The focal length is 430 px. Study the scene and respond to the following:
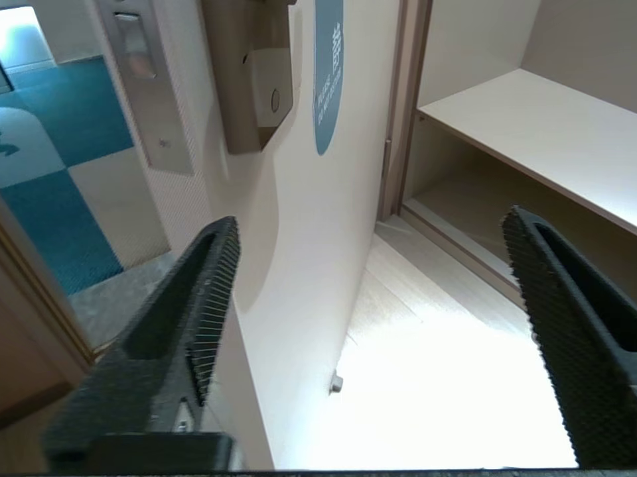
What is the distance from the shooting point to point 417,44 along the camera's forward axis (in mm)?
1051

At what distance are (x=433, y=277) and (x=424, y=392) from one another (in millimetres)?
371

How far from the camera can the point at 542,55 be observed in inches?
50.04

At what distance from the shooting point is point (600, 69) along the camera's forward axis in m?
1.18

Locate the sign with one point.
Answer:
(327, 73)

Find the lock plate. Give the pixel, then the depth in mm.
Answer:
(251, 73), 264 mm

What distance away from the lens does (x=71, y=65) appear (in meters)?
2.60

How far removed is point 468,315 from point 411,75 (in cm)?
66.8

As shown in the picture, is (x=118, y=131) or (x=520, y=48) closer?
(x=520, y=48)

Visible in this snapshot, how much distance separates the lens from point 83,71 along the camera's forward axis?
2564 millimetres

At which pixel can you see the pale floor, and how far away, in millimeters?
(440, 370), 1089 millimeters

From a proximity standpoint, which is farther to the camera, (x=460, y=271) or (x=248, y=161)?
(x=460, y=271)

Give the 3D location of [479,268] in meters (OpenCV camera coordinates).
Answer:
(0.481, 0.091, 1.285)

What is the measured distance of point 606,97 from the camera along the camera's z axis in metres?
1.20

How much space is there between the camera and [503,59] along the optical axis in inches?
49.86

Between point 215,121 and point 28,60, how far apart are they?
3173 mm

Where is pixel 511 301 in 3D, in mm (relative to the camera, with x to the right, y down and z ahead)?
(552, 181, 1223)

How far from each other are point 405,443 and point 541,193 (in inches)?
38.10

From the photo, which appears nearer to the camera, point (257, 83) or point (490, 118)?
point (257, 83)

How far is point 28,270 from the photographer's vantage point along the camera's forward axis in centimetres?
87.9
